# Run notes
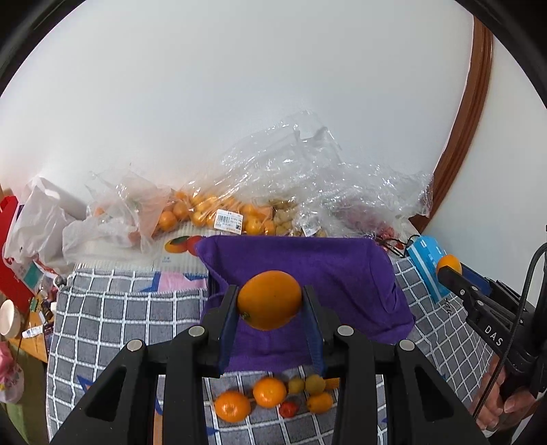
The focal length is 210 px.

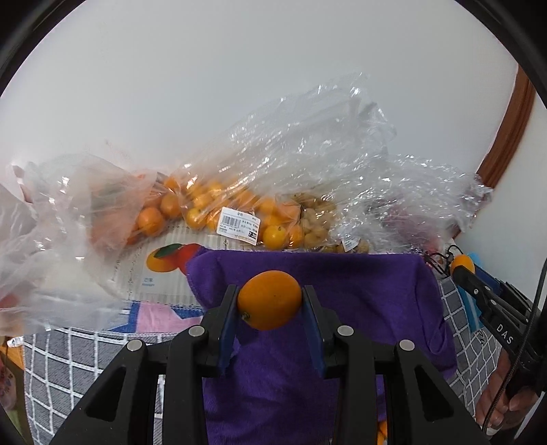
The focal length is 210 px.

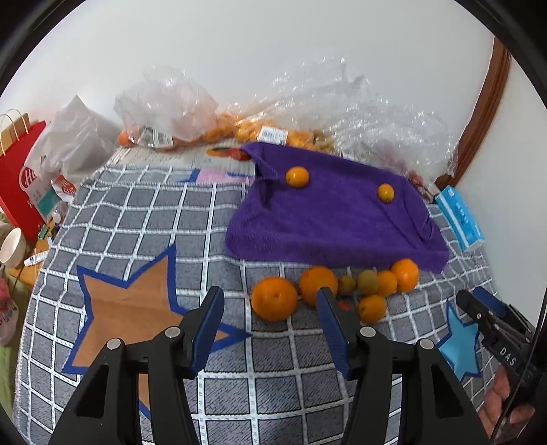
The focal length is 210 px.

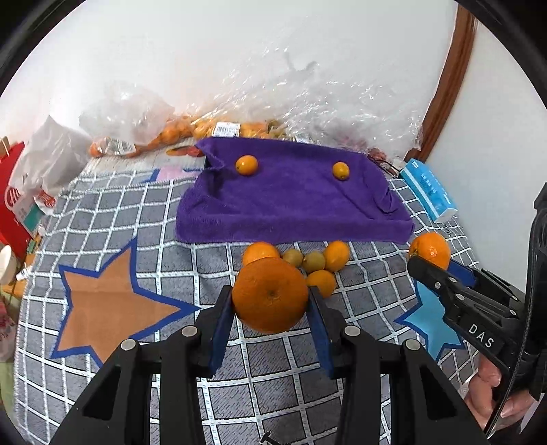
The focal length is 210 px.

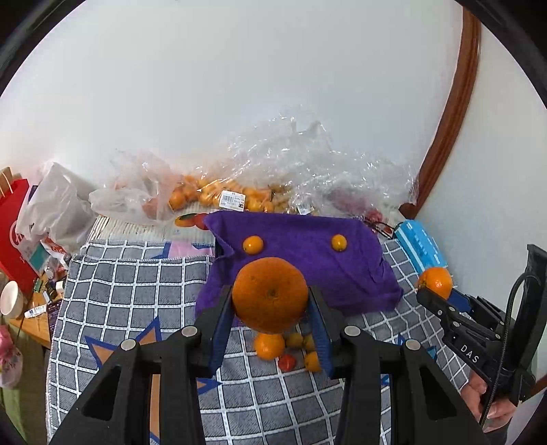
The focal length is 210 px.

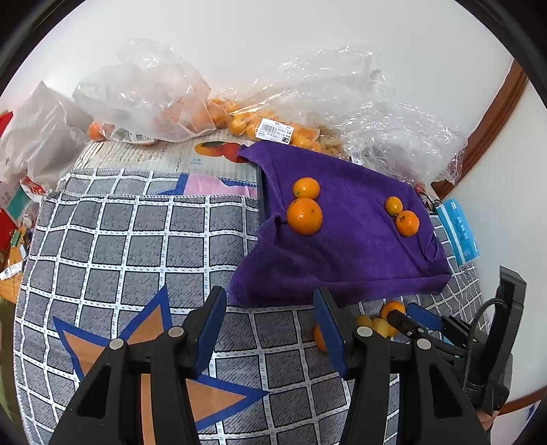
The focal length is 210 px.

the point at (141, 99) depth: 14.7cm.
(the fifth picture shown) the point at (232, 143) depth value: 38.7cm.
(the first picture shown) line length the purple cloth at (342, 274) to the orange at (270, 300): 30.2cm.
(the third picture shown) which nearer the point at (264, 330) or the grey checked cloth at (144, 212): The point at (264, 330).
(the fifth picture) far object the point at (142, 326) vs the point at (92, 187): The point at (92, 187).
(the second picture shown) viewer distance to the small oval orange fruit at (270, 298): 9.9cm.
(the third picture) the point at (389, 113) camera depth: 30.7cm.
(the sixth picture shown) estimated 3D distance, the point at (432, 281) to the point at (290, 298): 22.7cm.
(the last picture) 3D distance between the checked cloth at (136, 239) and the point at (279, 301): 15.1cm.
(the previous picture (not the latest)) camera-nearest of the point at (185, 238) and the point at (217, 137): The point at (185, 238).
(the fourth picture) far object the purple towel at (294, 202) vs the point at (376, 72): The point at (376, 72).
